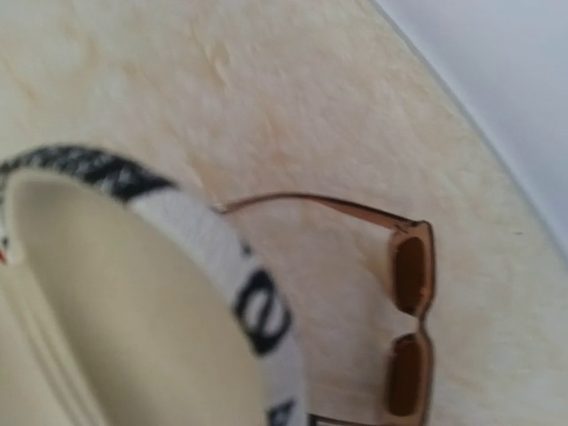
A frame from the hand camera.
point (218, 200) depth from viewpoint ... 29.8 cm
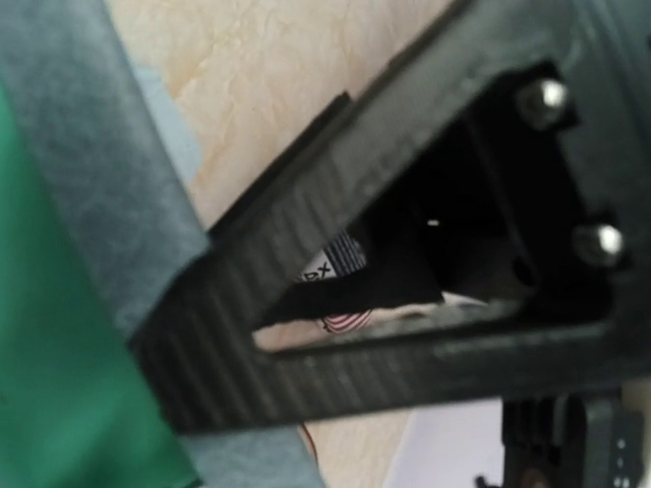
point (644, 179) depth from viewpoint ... 6.1 cm
